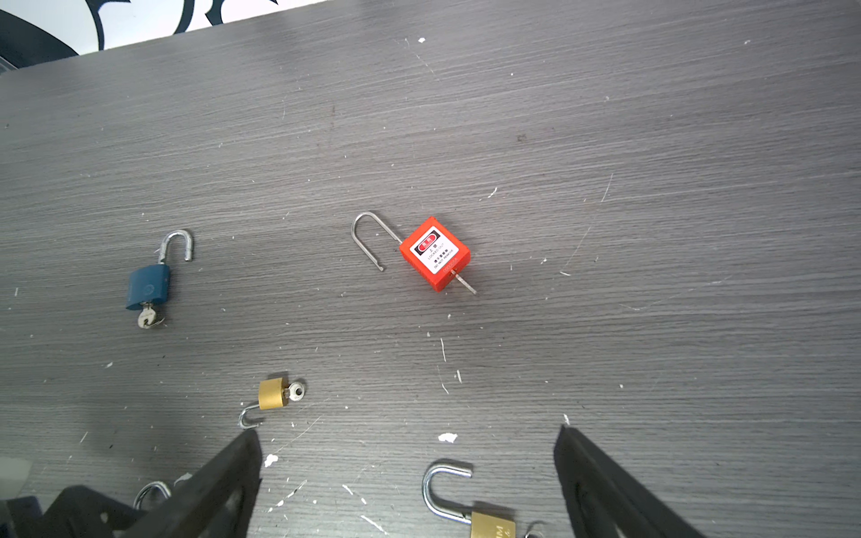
As the frame is displayed, does the red box-shaped padlock @ (435, 253) sit down or up from the smaller brass padlock @ (272, 393)?
up
The spot occupied by the red box-shaped padlock @ (435, 253) is where the blue padlock @ (148, 286) needs to end up; what move in the camera's left/right, up/down and forward/back directions gets it there? In inches, please. A rough figure will do.
11 in to the right / 1 in up / 2 in back
which way sideways does the smaller brass padlock @ (272, 393) need to go in the picture to line up with the gripper?
right
